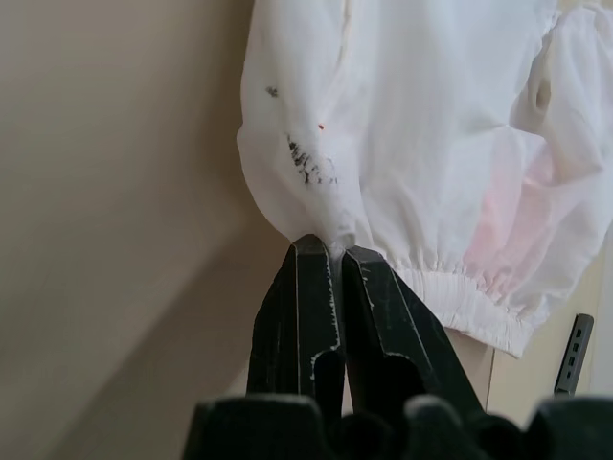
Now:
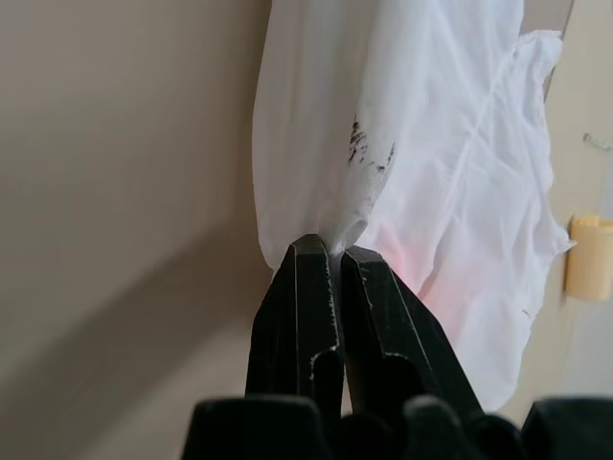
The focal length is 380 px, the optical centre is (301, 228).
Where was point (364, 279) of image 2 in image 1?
on the gripper
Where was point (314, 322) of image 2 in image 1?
on the gripper
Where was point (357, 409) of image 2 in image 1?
on the gripper
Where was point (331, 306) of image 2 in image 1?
on the gripper
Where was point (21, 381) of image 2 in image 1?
out of view
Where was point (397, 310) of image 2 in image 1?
on the gripper
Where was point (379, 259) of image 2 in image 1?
on the gripper
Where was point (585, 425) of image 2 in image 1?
on the gripper
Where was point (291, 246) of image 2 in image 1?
on the gripper
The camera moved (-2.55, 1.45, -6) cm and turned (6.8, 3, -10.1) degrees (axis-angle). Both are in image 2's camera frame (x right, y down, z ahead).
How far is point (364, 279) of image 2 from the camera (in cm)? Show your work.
In image 1: it moves with the camera, so can't triangulate
Depth ≈ 7.2 cm
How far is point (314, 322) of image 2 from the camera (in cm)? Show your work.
In image 1: it moves with the camera, so can't triangulate
Depth ≈ 6.3 cm
